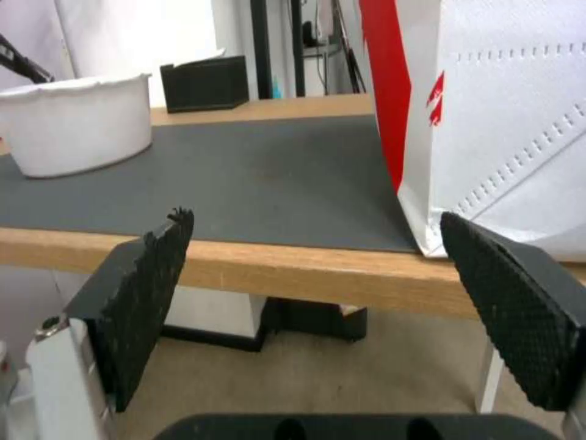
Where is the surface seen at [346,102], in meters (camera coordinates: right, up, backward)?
(0.122, 0.204, -0.698)

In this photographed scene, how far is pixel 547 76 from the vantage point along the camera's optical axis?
17.1 cm

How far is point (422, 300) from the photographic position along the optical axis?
0.217 meters

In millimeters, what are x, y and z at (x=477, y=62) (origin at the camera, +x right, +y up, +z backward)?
(111, 71, -179)

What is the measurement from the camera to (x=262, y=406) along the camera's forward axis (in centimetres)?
105.0

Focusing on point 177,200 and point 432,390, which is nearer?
point 177,200

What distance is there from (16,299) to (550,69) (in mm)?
1420

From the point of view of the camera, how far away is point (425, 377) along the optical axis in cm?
105.9

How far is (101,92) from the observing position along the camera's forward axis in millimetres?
419

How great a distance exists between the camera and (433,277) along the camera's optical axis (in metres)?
0.211

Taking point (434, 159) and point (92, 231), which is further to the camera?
point (92, 231)

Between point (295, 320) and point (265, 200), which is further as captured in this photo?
point (295, 320)

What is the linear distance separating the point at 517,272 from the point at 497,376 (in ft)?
3.367

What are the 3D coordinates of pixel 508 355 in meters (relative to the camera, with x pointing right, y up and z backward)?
(0.064, -0.031, -0.088)

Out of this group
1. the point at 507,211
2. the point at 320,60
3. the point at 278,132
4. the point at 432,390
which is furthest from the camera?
the point at 320,60

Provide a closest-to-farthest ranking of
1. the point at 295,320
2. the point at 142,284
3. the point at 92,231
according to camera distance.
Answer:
the point at 142,284
the point at 92,231
the point at 295,320

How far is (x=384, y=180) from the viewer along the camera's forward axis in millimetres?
332

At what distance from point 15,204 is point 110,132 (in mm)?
134

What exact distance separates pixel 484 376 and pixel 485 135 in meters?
0.950

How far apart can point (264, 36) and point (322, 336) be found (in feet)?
2.929

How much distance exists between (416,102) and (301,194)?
0.150m

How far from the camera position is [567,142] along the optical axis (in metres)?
0.177

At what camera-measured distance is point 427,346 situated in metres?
1.153
